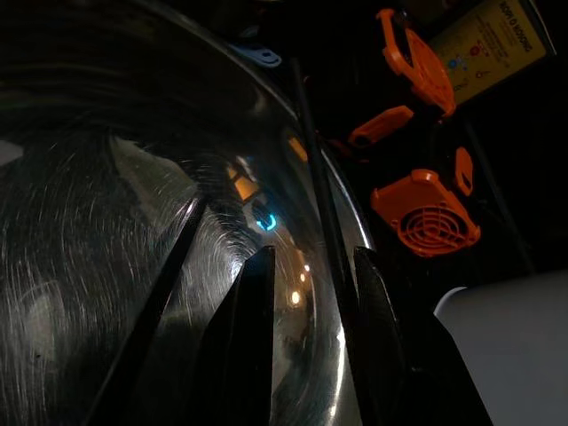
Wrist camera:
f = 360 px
Report the depth value at the spot at (363, 236). Answer in cm.
About 14.4 cm.
Can you measure the spot at (155, 210) to the spot at (396, 35) (cm)?
About 19.8 cm.
farther from camera: the spot at (36, 159) or the spot at (400, 209)?
The spot at (400, 209).
How far off is the spot at (36, 159) from the spot at (188, 231) (cm)?
About 5.3 cm.
